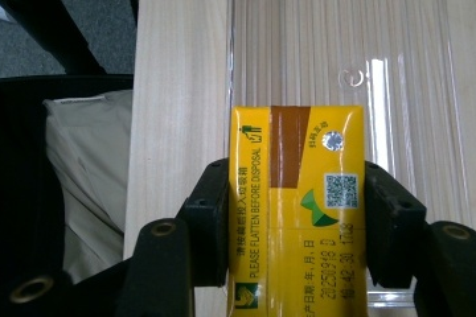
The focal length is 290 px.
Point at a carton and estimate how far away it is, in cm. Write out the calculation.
Position in the image: (298, 198)
Edge pixels: (229, 211), (364, 211)
Apparent span = 364 - 229 = 135 px
Actual span ~ 3.3 cm
Depth = focal length * actual span / apparent span = 290 * 3.3 / 135 = 7.1 cm
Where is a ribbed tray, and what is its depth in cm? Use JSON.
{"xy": [411, 99], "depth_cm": 20.5}
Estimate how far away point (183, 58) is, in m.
0.21
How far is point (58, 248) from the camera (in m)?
0.26
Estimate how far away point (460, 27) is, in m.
0.21
